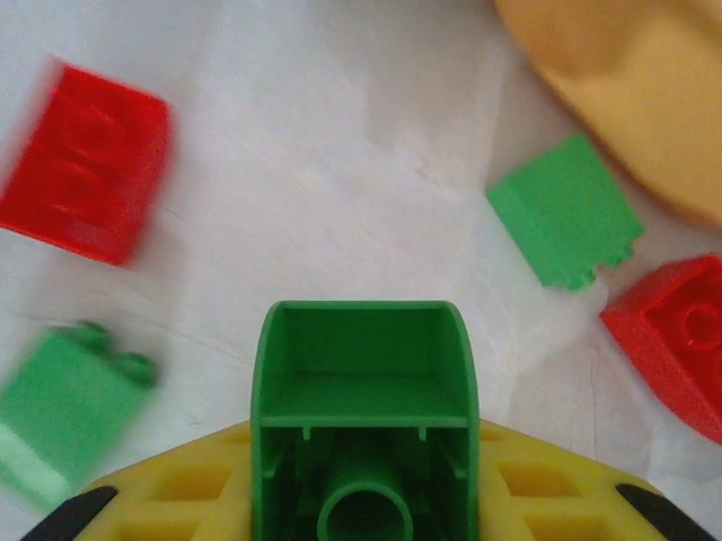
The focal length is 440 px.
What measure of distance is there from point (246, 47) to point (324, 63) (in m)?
0.027

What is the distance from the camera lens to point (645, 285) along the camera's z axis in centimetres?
14.1

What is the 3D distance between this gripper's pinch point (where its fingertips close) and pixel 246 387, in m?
0.055

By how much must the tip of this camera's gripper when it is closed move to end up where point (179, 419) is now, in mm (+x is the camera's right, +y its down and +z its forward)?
(-54, 9, 39)

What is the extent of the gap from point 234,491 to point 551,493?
4.8 cm

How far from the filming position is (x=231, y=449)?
0.243ft

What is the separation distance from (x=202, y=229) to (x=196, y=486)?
8.8 centimetres

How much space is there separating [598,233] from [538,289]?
25 millimetres

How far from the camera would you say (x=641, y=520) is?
0.178ft

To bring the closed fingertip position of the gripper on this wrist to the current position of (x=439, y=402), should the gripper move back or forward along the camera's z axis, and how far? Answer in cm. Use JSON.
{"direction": "back", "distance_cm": 2.4}

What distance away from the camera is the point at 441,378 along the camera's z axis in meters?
0.079

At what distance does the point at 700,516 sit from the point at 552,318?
0.078m

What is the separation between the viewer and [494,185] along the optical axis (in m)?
0.150

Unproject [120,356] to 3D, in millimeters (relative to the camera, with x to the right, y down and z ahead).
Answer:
(-69, 25, 129)

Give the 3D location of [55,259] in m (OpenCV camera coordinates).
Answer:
(-0.092, -0.004, 0.135)

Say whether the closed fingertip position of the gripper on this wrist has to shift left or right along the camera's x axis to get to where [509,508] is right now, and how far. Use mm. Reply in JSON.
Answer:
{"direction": "right", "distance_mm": 18}

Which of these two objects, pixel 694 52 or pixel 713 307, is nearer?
pixel 694 52

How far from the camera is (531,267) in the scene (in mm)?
148

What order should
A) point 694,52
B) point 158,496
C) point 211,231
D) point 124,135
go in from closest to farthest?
point 158,496 → point 694,52 → point 124,135 → point 211,231

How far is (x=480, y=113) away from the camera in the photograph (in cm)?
15.4

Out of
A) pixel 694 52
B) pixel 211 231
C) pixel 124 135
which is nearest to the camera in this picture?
pixel 694 52

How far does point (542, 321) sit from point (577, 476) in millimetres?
87

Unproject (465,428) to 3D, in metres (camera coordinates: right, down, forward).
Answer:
(0.016, 0.023, 0.063)

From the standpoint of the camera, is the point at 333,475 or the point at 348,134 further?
the point at 348,134

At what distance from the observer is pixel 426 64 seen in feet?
0.506

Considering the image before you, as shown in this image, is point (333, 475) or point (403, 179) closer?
point (333, 475)

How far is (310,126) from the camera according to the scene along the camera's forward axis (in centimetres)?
14.8
